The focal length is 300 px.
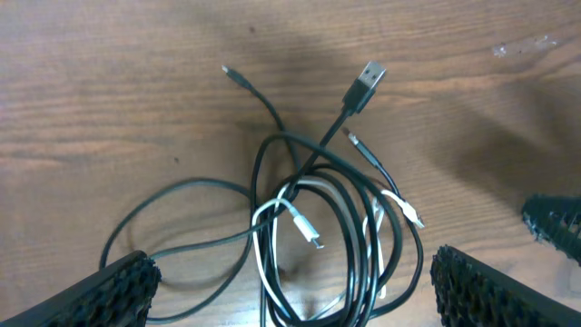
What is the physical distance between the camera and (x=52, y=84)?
0.292 meters

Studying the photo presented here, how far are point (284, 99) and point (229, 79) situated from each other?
0.061 m

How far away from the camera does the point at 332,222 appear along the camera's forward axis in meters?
0.279

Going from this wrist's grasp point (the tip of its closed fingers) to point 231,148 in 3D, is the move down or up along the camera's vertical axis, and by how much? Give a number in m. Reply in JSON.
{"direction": "up", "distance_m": 0.049}

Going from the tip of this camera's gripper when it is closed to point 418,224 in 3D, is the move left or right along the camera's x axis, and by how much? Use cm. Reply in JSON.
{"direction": "right", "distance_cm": 12.3}

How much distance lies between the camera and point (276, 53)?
31.7cm

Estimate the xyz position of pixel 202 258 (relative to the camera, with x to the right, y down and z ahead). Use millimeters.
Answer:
(-81, 85, 264)

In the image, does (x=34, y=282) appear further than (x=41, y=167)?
No

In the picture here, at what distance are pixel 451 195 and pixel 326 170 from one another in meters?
0.129

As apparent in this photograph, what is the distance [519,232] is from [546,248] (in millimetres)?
30

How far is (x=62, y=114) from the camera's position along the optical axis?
285mm

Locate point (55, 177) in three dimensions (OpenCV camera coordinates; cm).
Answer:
(-22.0, 1.3, 27.1)

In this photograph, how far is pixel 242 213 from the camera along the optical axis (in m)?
0.275

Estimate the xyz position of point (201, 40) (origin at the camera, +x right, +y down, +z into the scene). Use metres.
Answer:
(-0.098, -0.132, 0.315)

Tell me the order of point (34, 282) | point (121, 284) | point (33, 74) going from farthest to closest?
point (33, 74) > point (34, 282) > point (121, 284)

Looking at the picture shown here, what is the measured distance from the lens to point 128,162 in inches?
11.00

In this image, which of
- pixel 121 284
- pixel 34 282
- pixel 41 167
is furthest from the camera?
pixel 41 167

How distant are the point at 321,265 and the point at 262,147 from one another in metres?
0.125

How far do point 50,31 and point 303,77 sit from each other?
0.883 ft

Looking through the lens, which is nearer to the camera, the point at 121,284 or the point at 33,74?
the point at 121,284

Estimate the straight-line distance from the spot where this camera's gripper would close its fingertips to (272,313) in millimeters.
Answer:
178

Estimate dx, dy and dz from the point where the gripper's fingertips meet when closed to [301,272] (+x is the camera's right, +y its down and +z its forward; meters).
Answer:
(0.009, 0.064, 0.171)

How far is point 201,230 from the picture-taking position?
270 millimetres

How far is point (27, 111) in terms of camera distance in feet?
0.931

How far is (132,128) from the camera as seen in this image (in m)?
0.287

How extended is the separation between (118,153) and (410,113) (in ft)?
0.973

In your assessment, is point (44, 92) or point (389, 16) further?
point (389, 16)
